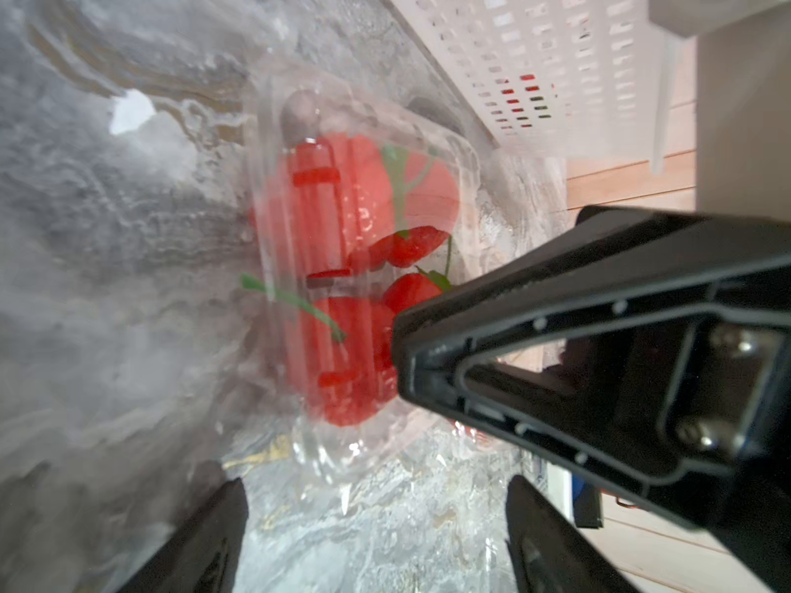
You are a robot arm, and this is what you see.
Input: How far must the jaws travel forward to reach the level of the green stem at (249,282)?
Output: Along the tool axis, the green stem at (249,282) sits beyond the tool tip by 0.031 meters.
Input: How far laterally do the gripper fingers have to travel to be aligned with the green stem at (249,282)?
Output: The left/right gap between the gripper fingers and the green stem at (249,282) measures 0.038 meters to the left.
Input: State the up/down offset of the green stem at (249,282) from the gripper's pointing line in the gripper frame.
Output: Aligning the fingers with the green stem at (249,282), as seen in the wrist camera, takes a vertical move of 0.047 meters up.
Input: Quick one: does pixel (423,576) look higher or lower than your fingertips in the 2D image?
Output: In the 2D image, pixel (423,576) appears lower than the fingertips.
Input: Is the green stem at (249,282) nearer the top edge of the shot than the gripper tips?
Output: Yes.
